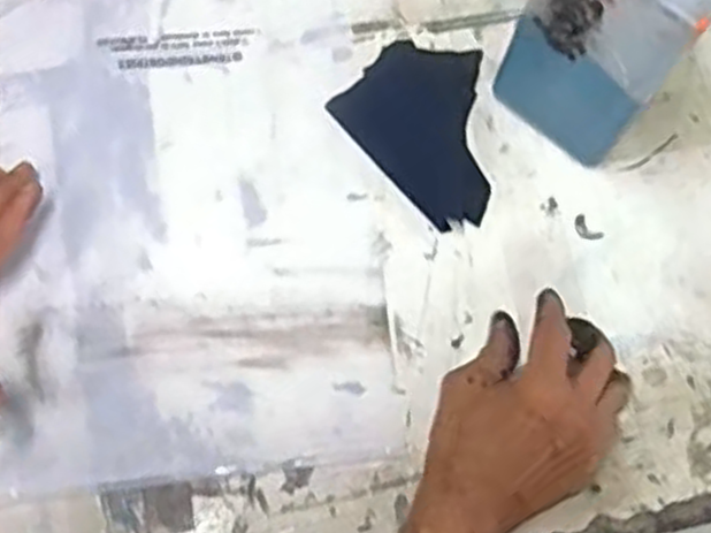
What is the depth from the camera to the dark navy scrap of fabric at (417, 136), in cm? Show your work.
Edge pixels: (443, 50), (443, 233)
Real span parallel to the image plane ~ 12.9 cm
Apparent span = 233 - 50 = 183 px
Focal length ~ 900 px
Distance = focal length * real span / apparent span = 900 * 12.9 / 183 = 63.4 cm
